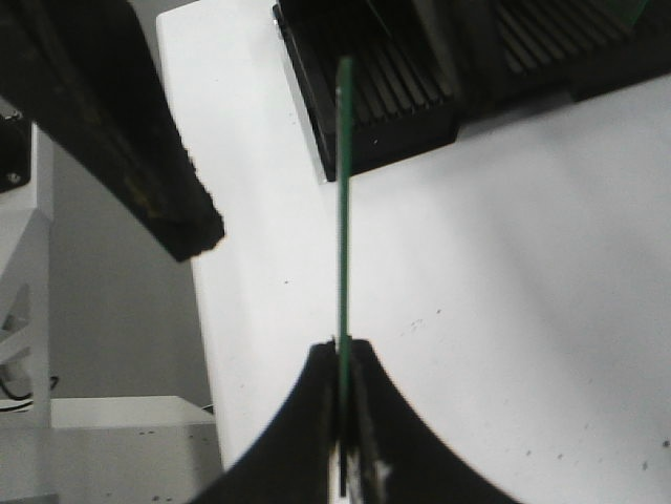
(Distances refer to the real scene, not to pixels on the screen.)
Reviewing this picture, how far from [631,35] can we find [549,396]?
0.774ft

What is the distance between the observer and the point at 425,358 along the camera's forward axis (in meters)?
0.286

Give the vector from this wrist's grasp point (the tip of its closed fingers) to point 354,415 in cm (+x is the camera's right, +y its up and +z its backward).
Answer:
(0.1, 0.2, 2.9)

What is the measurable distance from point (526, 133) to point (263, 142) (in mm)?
187

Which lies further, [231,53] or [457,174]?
[231,53]

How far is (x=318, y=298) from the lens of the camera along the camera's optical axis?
1.034ft

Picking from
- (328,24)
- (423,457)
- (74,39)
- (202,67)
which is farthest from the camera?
(202,67)

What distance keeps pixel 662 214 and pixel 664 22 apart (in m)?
0.129

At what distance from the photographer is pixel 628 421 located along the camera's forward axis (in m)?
0.254

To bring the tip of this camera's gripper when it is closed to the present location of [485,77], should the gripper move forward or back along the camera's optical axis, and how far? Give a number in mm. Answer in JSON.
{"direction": "back", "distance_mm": 19}

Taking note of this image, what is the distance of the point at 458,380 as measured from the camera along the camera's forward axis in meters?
0.277

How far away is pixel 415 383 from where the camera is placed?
0.280m

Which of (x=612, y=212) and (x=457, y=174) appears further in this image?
(x=457, y=174)

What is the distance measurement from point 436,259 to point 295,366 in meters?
0.106

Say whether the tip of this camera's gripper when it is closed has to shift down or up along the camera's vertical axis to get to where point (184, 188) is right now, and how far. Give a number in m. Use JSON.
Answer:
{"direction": "up", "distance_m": 0.042}

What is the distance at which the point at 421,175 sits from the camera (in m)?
0.349

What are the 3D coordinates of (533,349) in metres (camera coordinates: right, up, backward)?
(0.108, -0.058, -0.279)

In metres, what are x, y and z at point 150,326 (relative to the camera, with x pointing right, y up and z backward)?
(-0.378, -0.179, -1.077)

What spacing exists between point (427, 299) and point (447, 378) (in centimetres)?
4.7

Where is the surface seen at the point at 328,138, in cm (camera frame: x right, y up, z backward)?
(-0.2, 6.6, -33.7)

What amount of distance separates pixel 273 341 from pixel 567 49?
0.264 meters

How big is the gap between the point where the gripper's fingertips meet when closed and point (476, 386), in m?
0.180

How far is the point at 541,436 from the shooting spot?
257mm

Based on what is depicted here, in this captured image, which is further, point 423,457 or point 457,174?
point 457,174

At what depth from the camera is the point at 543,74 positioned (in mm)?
335

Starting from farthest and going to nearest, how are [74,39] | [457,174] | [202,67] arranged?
1. [202,67]
2. [457,174]
3. [74,39]

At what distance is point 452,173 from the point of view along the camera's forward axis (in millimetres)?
345
